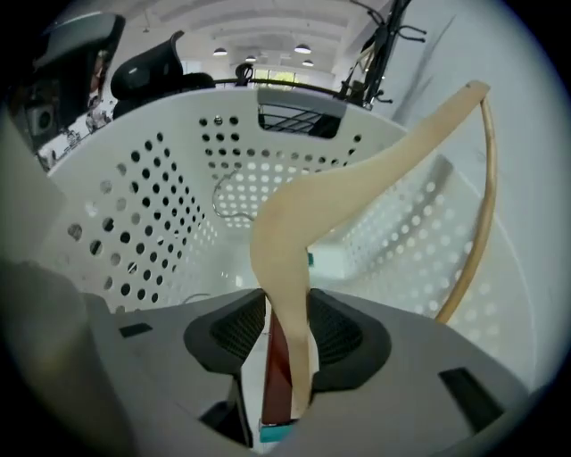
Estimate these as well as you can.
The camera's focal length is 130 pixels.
Which is farther from the spot the photo was taken from, the surface at (x=320, y=133) or the surface at (x=248, y=305)? the surface at (x=320, y=133)
Tell me which of the surface at (x=321, y=121) and the surface at (x=360, y=314) is more distant from the lens. the surface at (x=321, y=121)
Please tell me the depth of the surface at (x=250, y=297) as seen from the camera. Use mm. approx. 89 mm
What distance separates the surface at (x=247, y=320) from the camera in mm? approx. 81 mm
What is the distance between the camera and the surface at (x=241, y=306) in mm? approx. 75 mm
How far off is the surface at (x=360, y=314) from the surface at (x=320, y=133) in mm? approx. 657 mm
